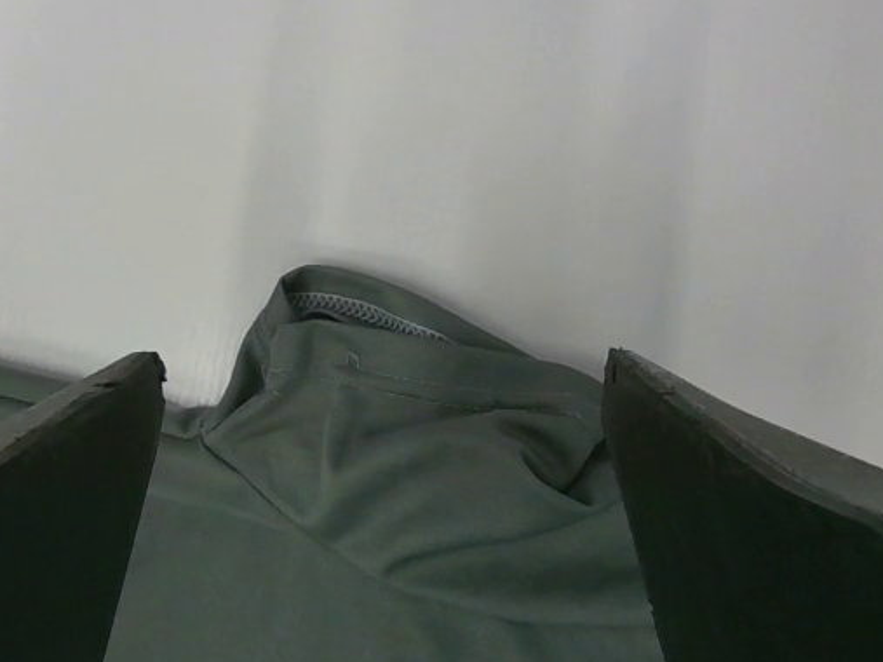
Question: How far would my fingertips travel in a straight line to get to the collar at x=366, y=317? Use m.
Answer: about 0.12 metres

